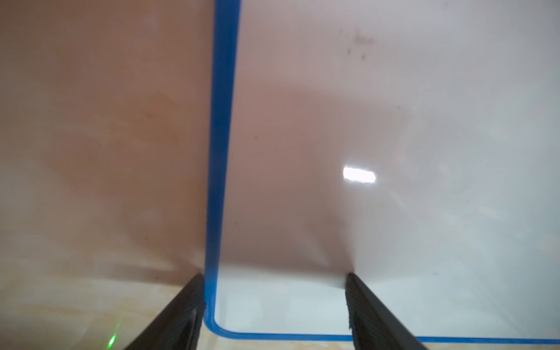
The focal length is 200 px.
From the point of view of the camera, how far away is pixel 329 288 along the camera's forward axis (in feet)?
0.314

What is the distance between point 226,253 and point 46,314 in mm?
104

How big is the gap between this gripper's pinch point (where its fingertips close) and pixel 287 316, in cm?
2.7

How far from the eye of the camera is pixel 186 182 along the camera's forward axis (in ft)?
0.209

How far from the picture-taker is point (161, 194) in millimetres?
66

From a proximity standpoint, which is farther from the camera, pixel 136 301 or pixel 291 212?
pixel 136 301

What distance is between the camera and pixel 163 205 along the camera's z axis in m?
0.068

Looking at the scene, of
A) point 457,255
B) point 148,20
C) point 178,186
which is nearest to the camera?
point 148,20

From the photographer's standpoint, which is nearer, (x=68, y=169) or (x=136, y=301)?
(x=68, y=169)

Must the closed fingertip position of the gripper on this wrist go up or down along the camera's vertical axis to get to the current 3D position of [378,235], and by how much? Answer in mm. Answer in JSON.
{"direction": "up", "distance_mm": 26}

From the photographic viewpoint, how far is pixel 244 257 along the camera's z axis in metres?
0.082

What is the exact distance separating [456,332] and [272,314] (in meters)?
0.123

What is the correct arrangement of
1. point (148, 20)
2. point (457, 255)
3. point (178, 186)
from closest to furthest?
point (148, 20) < point (178, 186) < point (457, 255)

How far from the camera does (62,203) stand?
0.066m

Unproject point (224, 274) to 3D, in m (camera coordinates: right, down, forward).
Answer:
(-0.023, 0.042, 0.087)

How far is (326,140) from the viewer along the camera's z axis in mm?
59

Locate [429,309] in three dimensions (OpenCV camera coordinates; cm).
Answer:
(8.6, 7.3, 11.0)

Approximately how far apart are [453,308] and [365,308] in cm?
8.0

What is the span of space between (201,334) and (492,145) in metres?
0.154

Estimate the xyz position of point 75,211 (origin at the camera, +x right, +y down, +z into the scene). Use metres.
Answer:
(-0.070, 0.013, 0.068)

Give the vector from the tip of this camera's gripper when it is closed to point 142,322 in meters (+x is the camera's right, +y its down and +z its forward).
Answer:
(-0.073, 0.026, 0.010)

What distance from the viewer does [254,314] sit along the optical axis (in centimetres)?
10.5

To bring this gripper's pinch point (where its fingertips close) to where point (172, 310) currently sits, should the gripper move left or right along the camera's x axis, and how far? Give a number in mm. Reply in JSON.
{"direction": "left", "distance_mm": 38}

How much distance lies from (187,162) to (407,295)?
0.123 m

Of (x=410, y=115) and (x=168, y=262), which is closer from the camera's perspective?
(x=410, y=115)

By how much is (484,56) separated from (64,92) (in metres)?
0.107

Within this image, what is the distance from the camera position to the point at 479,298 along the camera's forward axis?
0.108 metres
